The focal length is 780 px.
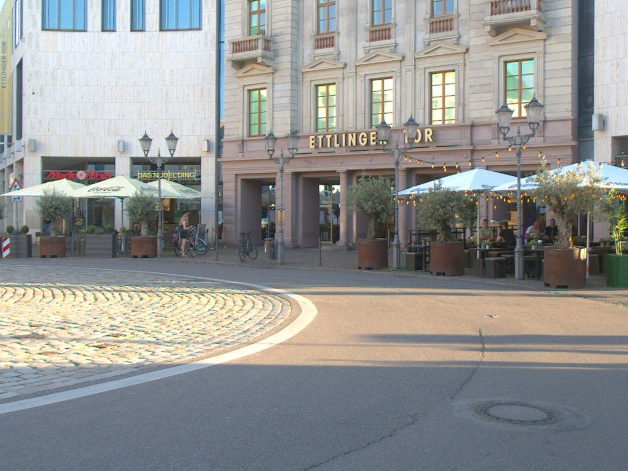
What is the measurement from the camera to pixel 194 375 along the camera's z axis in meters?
7.19

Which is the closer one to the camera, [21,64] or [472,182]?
[472,182]

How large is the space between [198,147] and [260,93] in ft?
14.2

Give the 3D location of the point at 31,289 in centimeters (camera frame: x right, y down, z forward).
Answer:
(-544, 99, 1515)

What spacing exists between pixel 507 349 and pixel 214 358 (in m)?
3.43

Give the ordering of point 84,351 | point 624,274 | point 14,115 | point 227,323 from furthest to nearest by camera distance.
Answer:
1. point 14,115
2. point 624,274
3. point 227,323
4. point 84,351

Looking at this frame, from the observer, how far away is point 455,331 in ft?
33.9

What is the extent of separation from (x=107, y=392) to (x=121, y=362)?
4.31ft

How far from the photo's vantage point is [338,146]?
1334 inches

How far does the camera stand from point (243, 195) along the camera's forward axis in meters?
37.7

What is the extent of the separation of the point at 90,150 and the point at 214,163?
6.37m

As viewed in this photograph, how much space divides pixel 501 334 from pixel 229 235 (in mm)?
28260

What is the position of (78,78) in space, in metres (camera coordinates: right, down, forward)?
(-11.86, -7.55, 39.11)

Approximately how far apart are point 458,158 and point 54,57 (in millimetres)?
21222

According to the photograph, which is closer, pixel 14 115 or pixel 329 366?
pixel 329 366

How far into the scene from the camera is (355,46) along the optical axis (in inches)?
1344

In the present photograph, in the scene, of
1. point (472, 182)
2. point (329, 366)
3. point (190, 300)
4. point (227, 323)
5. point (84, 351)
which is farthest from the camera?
point (472, 182)

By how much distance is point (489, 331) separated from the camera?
10492mm

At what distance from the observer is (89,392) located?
6.42 meters

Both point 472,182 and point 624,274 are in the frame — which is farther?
point 472,182

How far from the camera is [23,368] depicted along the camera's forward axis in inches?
292

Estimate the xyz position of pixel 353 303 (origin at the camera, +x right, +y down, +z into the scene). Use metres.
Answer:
(0.68, 1.11, 13.34)

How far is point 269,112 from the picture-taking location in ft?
119
